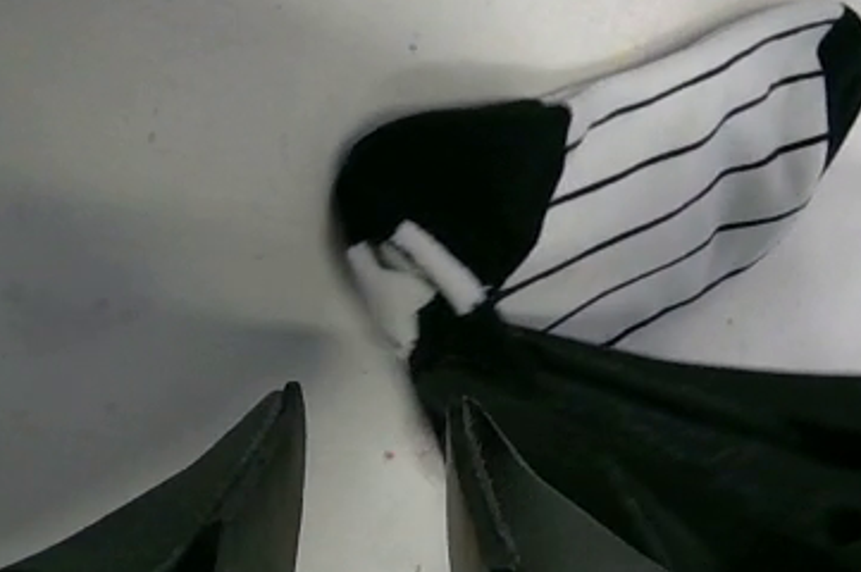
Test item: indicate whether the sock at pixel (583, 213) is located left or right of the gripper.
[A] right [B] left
[A] right
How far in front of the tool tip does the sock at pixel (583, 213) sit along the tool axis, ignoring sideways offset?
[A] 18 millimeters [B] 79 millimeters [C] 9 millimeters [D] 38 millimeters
[B] 79 millimeters
